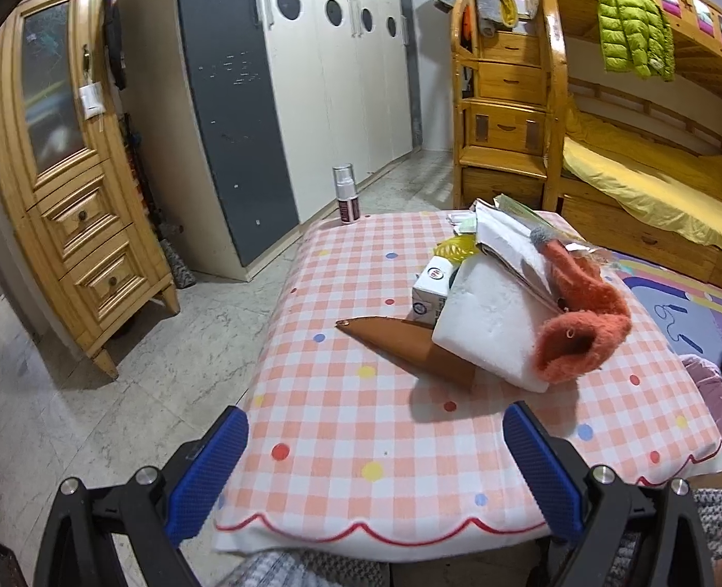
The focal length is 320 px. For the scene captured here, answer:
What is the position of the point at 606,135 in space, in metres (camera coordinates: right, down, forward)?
(1.663, -1.157, 1.507)

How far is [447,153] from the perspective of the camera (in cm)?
253.7

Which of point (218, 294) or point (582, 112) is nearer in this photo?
point (218, 294)

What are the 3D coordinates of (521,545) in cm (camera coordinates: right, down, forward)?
(29.8, 46.3, 39.4)

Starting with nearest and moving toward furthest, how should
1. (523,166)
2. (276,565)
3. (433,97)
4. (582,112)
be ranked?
(276,565) < (523,166) < (582,112) < (433,97)

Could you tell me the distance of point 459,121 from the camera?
1198 mm

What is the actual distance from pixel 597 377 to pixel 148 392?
43.37 inches

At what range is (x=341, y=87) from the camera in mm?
1421

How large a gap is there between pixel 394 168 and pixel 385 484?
230.1 cm

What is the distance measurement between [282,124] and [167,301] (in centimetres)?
83.8

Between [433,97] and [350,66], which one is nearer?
[350,66]

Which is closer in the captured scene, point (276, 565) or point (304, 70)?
point (276, 565)

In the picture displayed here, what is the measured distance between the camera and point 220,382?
0.830 m

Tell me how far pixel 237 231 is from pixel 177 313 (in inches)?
16.17

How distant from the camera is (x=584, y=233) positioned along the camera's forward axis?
45.98 inches

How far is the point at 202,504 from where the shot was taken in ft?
0.220

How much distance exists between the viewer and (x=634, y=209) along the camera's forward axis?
949mm

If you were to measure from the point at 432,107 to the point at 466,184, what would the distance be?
4.814 ft

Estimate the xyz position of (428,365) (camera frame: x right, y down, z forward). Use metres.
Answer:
(0.055, 0.058, 0.249)

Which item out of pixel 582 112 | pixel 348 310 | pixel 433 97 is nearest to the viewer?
pixel 348 310

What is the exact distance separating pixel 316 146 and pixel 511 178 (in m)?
0.930

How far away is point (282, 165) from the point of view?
122.5cm

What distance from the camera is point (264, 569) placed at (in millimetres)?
157
